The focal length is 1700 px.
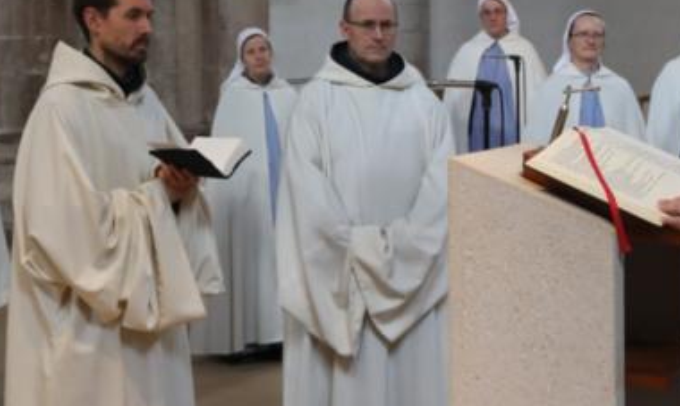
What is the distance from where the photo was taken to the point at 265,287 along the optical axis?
1010 centimetres

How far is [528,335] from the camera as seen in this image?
130 inches

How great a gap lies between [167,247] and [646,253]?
5.19 ft

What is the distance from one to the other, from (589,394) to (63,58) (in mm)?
2342

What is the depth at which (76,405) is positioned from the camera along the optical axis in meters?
4.81

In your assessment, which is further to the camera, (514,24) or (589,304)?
(514,24)

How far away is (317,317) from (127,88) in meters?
1.46

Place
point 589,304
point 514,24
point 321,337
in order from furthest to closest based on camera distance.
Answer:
point 514,24, point 321,337, point 589,304

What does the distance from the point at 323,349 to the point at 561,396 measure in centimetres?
311

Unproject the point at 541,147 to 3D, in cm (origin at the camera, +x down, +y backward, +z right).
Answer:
(-12, -353, 42)

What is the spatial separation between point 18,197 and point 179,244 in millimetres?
478

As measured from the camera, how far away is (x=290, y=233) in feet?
20.7

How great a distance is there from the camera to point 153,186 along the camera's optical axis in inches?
195

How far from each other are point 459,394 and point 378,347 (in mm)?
2891

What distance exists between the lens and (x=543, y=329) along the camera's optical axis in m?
3.29

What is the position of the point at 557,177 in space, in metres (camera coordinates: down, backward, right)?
(-0.05, -3.24, 0.42)

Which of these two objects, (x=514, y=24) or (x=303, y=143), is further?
(x=514, y=24)

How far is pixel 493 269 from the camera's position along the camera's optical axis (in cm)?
335

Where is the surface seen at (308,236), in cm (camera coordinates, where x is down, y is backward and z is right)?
(13, -625, -11)

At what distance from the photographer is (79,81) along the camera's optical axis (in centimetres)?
496

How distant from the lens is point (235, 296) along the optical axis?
9997mm

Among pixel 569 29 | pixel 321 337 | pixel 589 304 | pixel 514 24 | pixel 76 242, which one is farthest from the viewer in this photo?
pixel 514 24

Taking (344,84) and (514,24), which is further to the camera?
(514,24)
